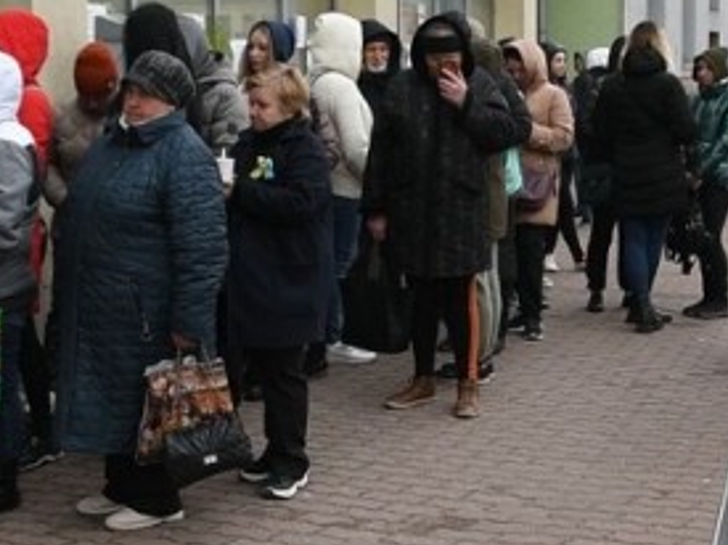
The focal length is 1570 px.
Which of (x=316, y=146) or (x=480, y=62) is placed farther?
(x=480, y=62)

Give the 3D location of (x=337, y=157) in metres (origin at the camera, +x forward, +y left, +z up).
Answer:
(8.15, 0.14, 0.60)

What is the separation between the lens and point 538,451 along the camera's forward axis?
23.4 ft

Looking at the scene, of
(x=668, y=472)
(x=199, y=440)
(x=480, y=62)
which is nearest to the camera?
(x=199, y=440)

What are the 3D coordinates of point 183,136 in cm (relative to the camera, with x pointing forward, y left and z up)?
(553, 64, 48)

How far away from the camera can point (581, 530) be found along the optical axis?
5973 millimetres

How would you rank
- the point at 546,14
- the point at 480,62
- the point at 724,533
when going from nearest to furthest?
the point at 724,533 < the point at 480,62 < the point at 546,14

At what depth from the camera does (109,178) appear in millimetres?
5497

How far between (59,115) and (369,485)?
215 centimetres

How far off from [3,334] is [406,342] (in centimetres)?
293

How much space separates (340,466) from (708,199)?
188 inches

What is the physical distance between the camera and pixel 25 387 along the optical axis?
21.5 feet

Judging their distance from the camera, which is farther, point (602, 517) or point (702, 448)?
point (702, 448)

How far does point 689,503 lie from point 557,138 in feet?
11.8

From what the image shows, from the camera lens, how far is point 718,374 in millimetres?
9020

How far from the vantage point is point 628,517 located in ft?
20.2

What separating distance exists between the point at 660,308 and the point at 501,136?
14.2ft

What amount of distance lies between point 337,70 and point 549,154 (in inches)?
69.2

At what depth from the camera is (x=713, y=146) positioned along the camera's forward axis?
1055 cm

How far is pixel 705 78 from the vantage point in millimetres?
10797

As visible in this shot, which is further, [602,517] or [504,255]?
[504,255]

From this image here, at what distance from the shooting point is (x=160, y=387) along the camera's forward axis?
5368mm

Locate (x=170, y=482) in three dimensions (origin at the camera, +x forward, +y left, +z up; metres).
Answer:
(5.79, 0.71, -0.78)
